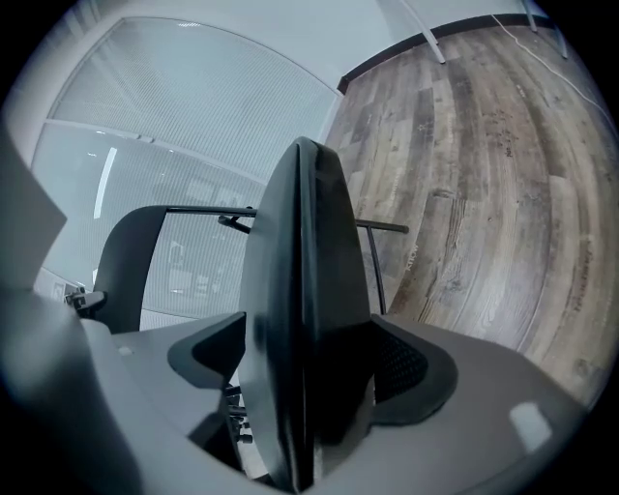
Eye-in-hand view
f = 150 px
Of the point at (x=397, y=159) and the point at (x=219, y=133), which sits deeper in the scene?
The point at (x=219, y=133).
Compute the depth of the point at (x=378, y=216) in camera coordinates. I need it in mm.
535 millimetres.
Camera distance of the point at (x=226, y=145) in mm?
737 millimetres.
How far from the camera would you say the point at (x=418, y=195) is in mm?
418 millimetres.
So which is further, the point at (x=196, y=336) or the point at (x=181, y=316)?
The point at (x=181, y=316).
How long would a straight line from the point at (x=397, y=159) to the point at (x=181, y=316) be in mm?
1648 millimetres.
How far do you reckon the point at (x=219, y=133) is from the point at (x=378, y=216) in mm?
1017 millimetres.
